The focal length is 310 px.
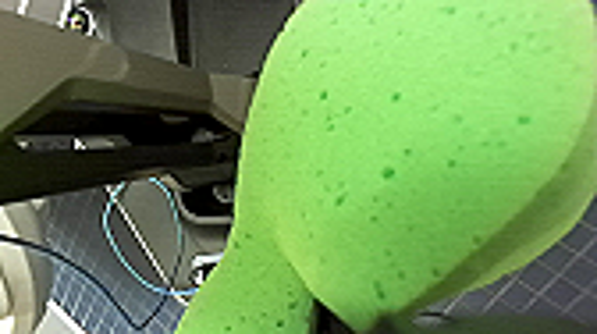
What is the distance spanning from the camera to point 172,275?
470 millimetres

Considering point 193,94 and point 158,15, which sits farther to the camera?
point 158,15

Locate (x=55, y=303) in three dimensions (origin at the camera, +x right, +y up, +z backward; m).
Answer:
(-0.790, -0.451, -1.035)

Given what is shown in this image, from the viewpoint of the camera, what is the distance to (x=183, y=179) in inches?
14.80

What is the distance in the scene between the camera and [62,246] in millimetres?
954

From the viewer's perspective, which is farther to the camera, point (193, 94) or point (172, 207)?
point (172, 207)

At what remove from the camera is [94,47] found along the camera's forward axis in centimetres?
16.1

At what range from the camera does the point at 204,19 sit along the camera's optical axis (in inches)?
19.13

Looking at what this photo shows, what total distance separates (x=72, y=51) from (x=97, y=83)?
0.017 metres

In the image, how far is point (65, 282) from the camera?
1.001m

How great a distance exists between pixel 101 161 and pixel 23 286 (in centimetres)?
50.6

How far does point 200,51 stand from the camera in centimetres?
48.2

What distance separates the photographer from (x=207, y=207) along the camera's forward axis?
453 mm

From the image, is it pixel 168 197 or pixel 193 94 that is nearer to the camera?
pixel 193 94

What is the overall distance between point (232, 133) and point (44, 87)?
5.86 inches

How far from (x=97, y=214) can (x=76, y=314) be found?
38.9 centimetres

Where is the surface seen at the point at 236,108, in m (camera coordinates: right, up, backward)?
(-0.044, 0.050, -0.253)

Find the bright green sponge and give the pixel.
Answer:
(417, 154)
